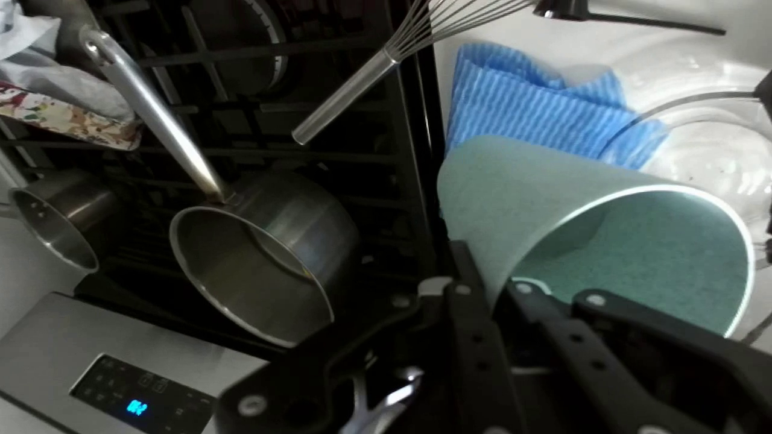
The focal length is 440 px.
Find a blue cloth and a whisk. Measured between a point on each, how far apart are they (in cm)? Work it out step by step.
Blue cloth: pixel (515, 103), depth ≈ 34.4 cm
Whisk: pixel (438, 18), depth ≈ 33.7 cm
Difference in the image plane ≈ 8.7 cm
Depth difference = 34.4 - 33.7 = 0.7 cm
Distance = √(difference in the image plane² + depth difference²) = √(8.7² + 0.7²) = 8.7 cm
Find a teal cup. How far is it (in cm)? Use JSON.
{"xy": [523, 194], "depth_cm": 14.9}
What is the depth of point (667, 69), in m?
0.301
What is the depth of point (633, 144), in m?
0.330
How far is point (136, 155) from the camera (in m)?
0.609
